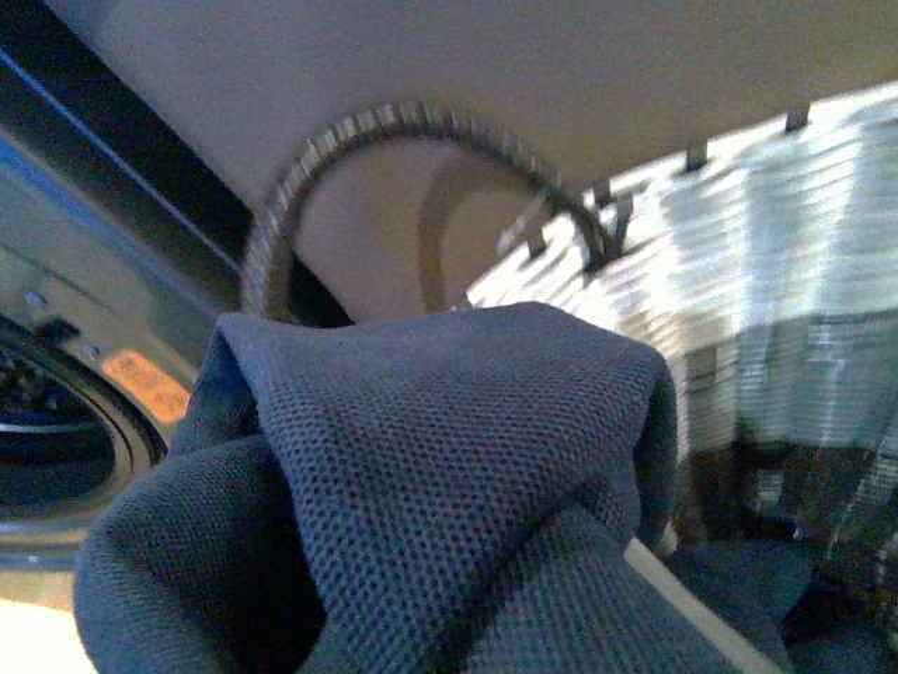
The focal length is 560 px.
The left-right offset of the clothes located at (451,479) with respect to the end effector is 0.008 metres to the left.
To reach the woven basket located at (786,280), the hand has to go right.
The gap from the gripper tips to the looped handle located at (407,121) is around 0.119 metres.
